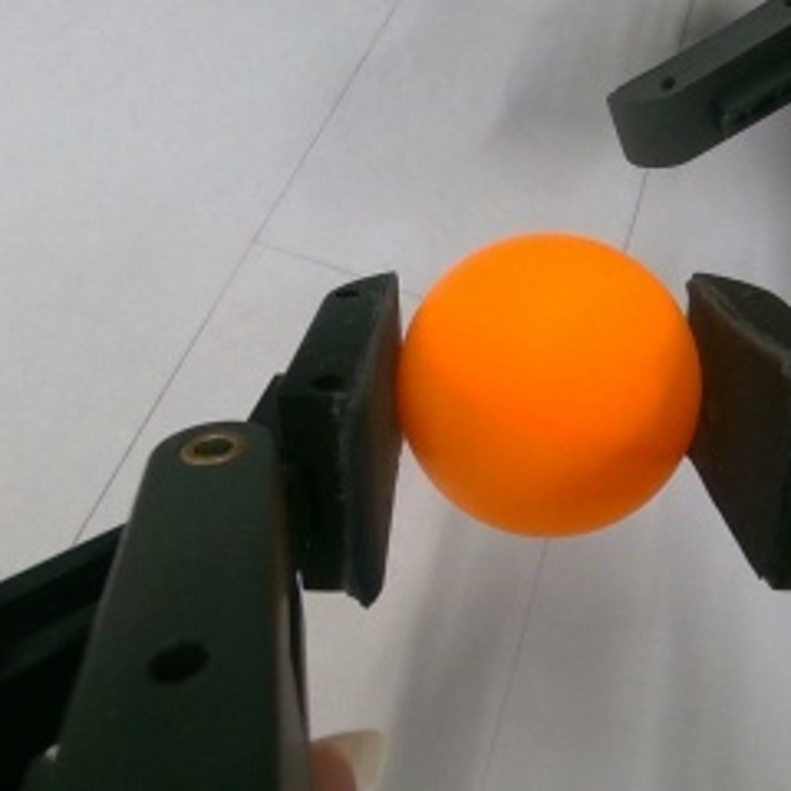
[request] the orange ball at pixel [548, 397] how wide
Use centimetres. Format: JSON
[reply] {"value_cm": 3.6}
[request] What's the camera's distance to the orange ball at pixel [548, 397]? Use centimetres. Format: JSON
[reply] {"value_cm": 7.6}
